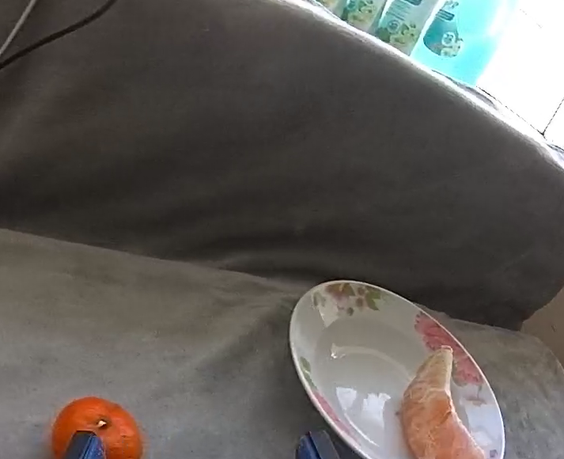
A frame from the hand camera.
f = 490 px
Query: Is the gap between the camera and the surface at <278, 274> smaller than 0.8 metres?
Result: Yes
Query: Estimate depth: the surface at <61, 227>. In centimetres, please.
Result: Approximately 32.4 centimetres.
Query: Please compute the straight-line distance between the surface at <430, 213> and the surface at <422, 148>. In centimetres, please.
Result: I'd say 6.7 centimetres.
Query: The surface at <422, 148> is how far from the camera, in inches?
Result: 15.1 inches or so.
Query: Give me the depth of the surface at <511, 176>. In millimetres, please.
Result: 423 millimetres, roughly.
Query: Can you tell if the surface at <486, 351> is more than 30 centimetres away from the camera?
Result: Yes
